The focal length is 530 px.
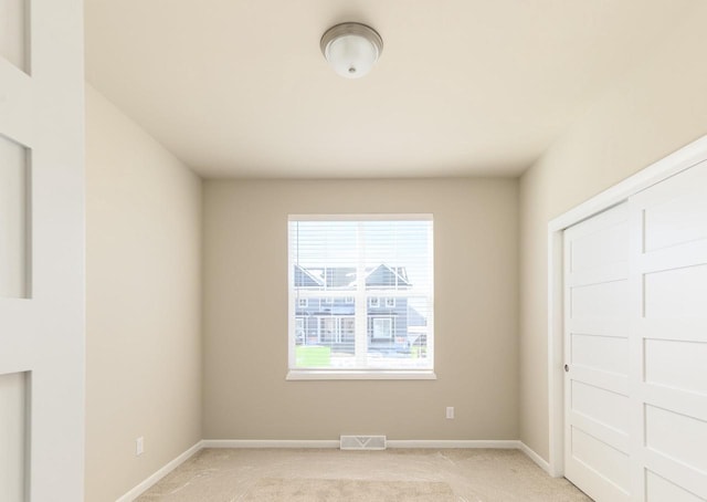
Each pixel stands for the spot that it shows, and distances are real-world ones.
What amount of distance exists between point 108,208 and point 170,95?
783 mm

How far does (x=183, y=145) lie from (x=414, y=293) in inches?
97.2

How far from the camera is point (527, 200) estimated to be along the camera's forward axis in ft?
15.5

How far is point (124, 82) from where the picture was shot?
9.55ft

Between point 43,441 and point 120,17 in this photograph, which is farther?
point 120,17

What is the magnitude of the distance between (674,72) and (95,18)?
2545 mm

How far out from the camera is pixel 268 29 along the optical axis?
2369 mm

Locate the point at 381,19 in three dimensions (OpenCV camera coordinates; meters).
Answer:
(0.12, -0.99, 2.29)

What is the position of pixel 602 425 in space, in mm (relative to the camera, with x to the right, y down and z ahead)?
(1537, 1073, 3293)

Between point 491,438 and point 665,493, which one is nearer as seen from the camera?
point 665,493

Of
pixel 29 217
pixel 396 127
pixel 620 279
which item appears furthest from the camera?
pixel 396 127

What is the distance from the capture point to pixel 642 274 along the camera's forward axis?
9.16ft

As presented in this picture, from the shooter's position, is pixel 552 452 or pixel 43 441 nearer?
pixel 43 441

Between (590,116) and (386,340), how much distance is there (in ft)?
8.87

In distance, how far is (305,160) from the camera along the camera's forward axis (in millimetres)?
4477

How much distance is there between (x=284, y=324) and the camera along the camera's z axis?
197 inches

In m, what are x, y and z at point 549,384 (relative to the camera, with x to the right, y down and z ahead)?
(1.48, 1.01, 4.04)

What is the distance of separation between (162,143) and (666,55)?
326 centimetres

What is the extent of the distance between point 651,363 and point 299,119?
8.13ft

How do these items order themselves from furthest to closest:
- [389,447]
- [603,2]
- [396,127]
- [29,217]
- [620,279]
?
[389,447]
[396,127]
[620,279]
[603,2]
[29,217]

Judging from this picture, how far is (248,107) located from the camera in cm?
329

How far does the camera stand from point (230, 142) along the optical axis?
13.0 feet

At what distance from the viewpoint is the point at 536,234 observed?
446 cm
